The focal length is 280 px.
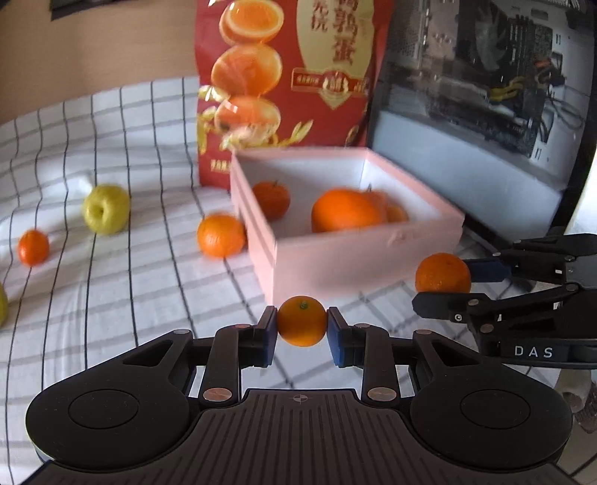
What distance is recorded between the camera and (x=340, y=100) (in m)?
0.336

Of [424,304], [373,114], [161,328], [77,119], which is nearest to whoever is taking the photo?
[424,304]

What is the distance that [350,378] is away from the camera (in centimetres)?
17.6

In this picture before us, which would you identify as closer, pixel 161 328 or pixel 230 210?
pixel 161 328

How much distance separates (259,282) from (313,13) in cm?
32.7

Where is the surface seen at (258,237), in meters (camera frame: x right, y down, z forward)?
(-0.032, -0.007, 0.222)

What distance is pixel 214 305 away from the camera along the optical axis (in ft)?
0.716

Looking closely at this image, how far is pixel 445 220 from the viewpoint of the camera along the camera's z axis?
232 mm

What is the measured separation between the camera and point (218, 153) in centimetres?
35.3

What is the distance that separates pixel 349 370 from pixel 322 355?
0.022 meters

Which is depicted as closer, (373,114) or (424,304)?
(424,304)

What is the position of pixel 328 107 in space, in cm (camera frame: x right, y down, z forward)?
(3.9, -18.4, 33.7)

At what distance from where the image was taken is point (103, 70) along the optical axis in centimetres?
26.0

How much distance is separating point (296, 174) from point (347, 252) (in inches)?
7.54

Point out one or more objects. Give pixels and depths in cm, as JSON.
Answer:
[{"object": "small round orange mandarin", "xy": [301, 325], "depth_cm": 13.0}, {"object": "checked white cloth", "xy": [111, 298], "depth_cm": 20.6}]

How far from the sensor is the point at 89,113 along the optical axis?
0.282 m

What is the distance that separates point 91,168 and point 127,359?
33.2 cm

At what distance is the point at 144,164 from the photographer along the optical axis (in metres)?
0.329
